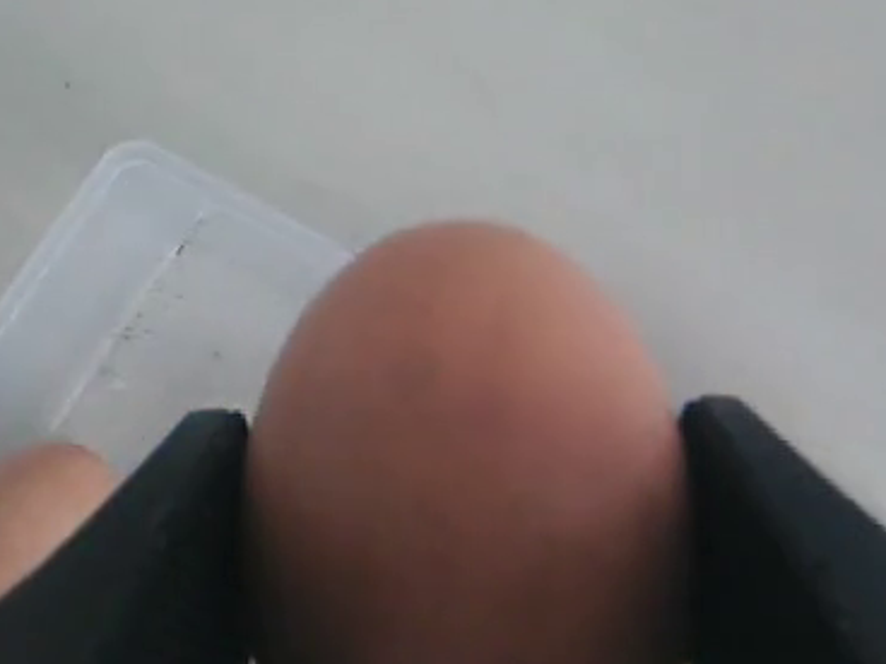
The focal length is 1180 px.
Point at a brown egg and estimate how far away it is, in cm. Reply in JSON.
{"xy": [468, 472], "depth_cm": 9.0}
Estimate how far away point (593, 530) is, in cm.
9.0
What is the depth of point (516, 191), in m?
0.360
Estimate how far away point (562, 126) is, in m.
0.367
